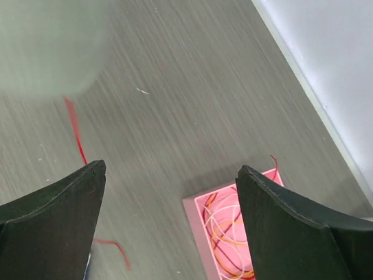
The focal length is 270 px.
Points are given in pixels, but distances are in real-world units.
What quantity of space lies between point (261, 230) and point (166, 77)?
0.424 m

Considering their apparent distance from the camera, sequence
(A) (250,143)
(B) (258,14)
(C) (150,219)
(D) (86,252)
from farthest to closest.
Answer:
(B) (258,14) > (A) (250,143) > (C) (150,219) > (D) (86,252)

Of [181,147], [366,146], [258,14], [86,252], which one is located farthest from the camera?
[258,14]

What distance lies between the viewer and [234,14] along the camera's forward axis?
22.96 inches

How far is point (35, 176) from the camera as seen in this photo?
15.64 inches

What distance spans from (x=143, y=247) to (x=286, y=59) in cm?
48.5

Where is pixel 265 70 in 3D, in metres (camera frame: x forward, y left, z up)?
(0.571, -0.166, 0.146)

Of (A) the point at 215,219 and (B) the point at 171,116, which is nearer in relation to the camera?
(A) the point at 215,219

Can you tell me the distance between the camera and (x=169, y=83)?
0.499 meters

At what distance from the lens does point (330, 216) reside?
0.261ft

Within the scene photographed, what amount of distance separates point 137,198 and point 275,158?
27.7 cm

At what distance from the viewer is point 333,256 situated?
0.204ft

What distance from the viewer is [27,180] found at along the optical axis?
15.47 inches

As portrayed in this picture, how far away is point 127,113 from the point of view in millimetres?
462

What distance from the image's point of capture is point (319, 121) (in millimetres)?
582

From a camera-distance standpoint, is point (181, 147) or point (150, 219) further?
point (181, 147)

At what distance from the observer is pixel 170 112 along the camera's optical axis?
0.485 meters

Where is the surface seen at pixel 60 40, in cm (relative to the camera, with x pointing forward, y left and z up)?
(45.7, 22.0, 17.5)

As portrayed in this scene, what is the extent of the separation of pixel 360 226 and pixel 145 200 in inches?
15.52

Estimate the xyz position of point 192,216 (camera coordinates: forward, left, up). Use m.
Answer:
(0.418, -0.009, -0.118)

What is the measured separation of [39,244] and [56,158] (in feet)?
1.216

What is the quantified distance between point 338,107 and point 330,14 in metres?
0.189

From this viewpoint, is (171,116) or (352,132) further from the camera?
(352,132)
